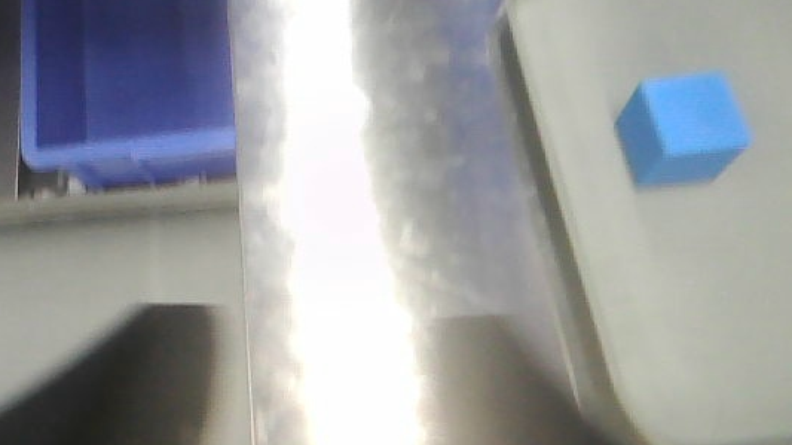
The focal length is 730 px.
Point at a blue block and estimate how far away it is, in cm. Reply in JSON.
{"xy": [682, 130], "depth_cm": 28.7}
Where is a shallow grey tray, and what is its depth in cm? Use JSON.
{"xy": [690, 268], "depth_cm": 30.1}
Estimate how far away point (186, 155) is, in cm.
78.0
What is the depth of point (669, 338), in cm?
28.9
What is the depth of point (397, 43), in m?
0.353
